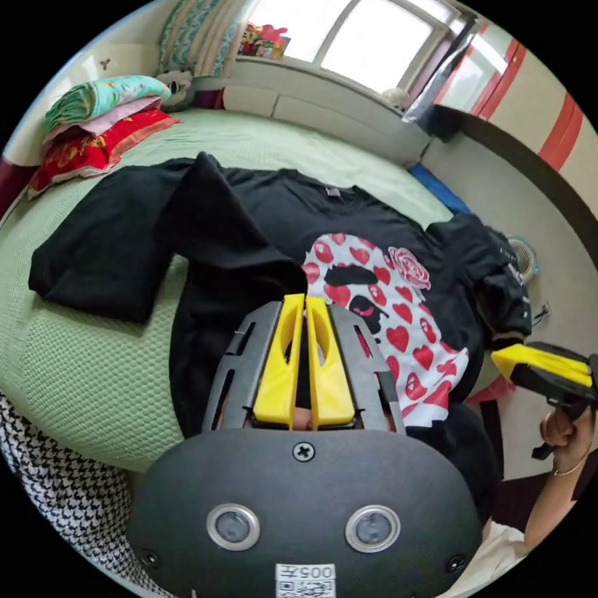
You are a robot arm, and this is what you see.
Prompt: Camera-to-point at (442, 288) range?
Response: 0.323 m

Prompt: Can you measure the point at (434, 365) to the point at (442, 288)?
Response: 0.190 m

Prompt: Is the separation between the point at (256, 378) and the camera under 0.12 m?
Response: yes

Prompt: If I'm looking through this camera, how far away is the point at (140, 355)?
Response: 0.137 m

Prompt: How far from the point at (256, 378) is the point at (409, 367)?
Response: 0.214 m

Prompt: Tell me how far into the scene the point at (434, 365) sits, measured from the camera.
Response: 0.216 m

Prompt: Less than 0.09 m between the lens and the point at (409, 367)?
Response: no

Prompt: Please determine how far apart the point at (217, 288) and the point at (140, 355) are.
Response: 0.103 m

